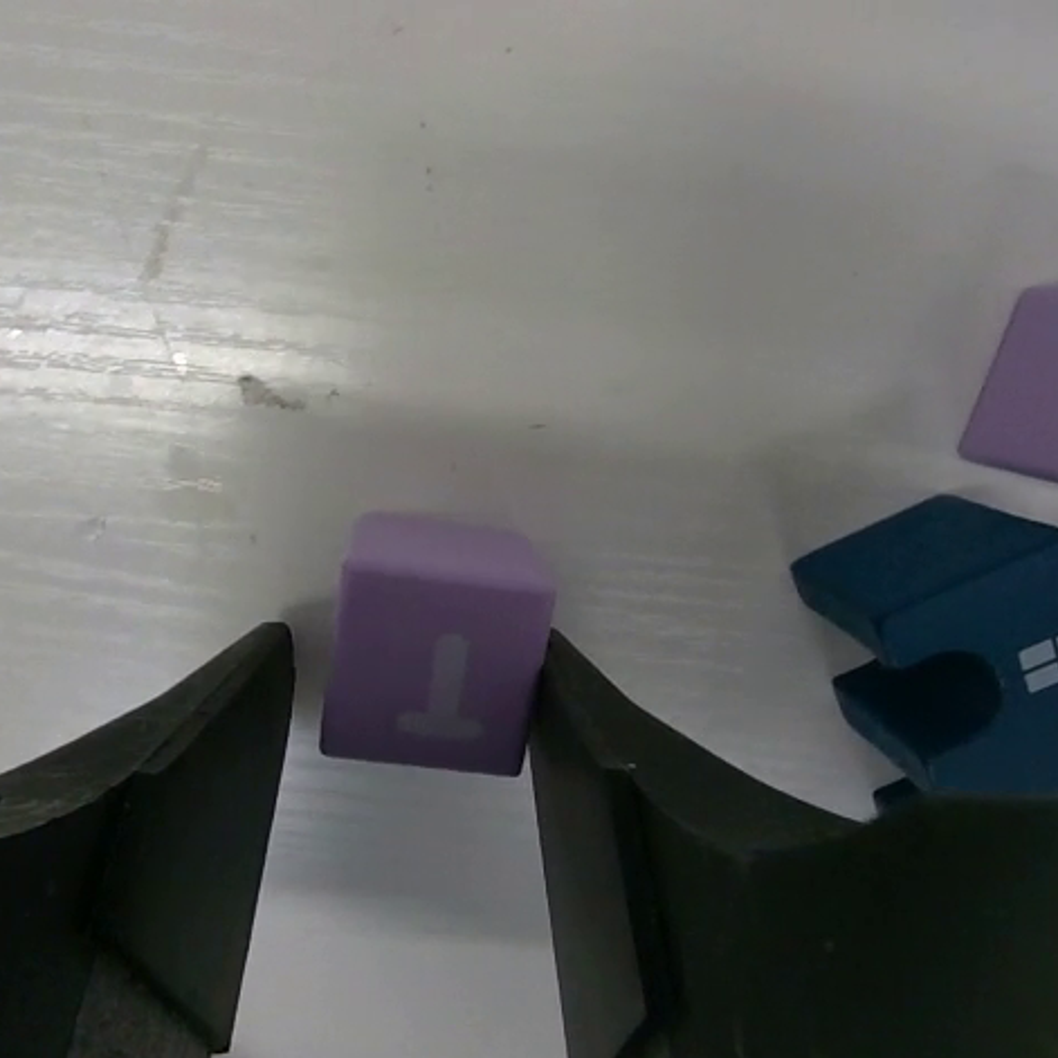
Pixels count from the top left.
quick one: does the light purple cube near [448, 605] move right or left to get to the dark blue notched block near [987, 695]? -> right
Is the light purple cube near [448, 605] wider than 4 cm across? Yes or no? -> no
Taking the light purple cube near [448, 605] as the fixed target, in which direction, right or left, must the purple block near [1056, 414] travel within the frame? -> left
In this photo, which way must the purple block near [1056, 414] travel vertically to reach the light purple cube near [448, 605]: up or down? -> down
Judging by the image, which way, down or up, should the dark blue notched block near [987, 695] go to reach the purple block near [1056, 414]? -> up
